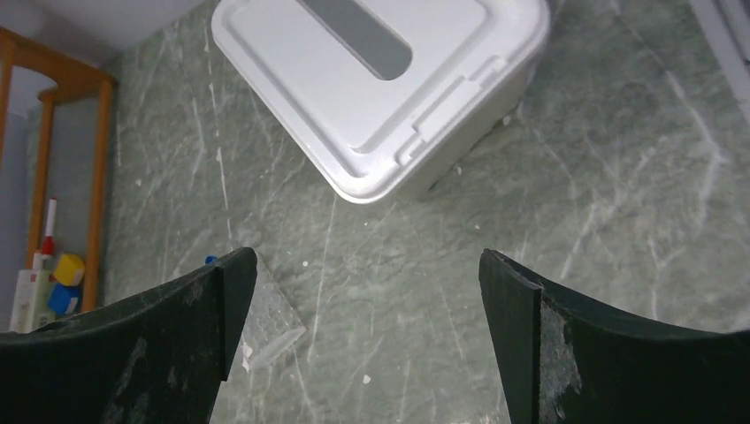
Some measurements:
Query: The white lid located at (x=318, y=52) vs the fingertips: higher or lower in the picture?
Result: Higher.
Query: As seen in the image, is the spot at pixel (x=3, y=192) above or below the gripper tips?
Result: Above.
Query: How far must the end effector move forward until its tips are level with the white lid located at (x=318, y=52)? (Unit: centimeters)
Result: About 24.5 cm.
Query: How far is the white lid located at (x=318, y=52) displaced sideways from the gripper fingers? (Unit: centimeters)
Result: Left by 5.2 cm.
